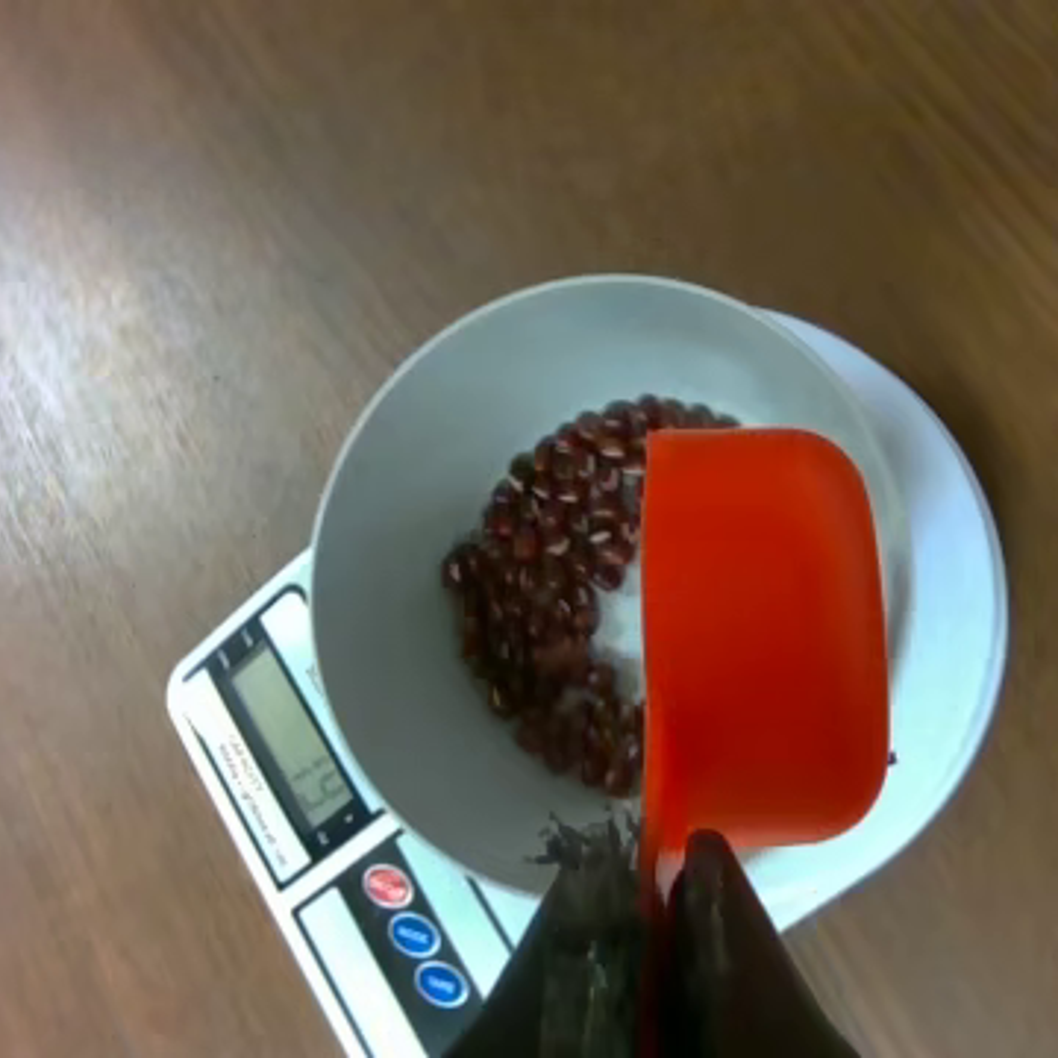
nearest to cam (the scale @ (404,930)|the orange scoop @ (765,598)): the orange scoop
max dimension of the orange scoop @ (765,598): 0.05 metres
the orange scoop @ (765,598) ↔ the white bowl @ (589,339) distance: 0.11 metres
